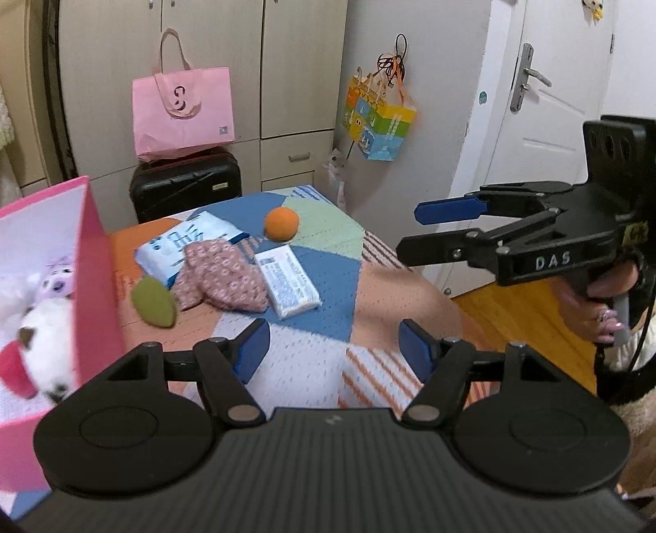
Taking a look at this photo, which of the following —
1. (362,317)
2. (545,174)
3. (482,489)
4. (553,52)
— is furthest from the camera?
(545,174)

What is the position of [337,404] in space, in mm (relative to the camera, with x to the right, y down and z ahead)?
(5, 118, 218)

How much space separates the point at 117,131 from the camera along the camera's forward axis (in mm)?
750

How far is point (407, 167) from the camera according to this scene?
0.942 metres

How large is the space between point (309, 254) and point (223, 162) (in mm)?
653

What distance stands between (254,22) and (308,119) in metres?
0.465

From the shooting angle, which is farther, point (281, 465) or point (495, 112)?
point (495, 112)

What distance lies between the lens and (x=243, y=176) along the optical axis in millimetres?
1147

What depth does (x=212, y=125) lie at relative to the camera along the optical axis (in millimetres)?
814

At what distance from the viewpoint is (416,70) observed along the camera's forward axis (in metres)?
0.779

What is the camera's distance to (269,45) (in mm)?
871

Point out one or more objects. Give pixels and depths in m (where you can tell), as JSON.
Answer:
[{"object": "floral fabric pouch", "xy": [223, 274], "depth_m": 0.247}, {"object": "orange ball", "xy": [281, 223], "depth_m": 0.359}, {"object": "blue-and-white packet", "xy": [184, 242]}, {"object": "pink box", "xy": [96, 262], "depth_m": 0.219}, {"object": "table", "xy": [328, 282], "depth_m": 0.326}]

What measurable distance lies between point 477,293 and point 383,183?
0.669 metres

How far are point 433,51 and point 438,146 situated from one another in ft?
0.957

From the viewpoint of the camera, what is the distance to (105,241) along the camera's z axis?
0.295m

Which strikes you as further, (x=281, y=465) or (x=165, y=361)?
(x=165, y=361)

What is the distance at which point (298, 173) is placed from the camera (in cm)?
129.0

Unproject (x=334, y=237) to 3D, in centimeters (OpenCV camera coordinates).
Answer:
(0.4, -2.1, 39.3)
